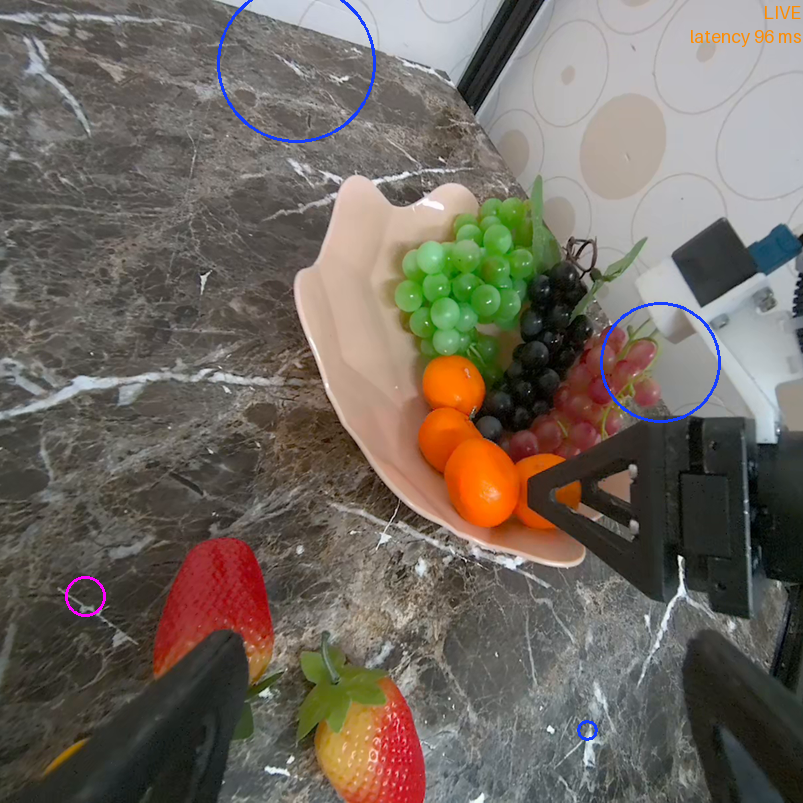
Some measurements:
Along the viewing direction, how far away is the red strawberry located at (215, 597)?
roughly 17.2 cm
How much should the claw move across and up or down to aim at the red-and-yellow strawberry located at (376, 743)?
3.3 cm to the left and 10.4 cm down
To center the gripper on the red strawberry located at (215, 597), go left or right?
left
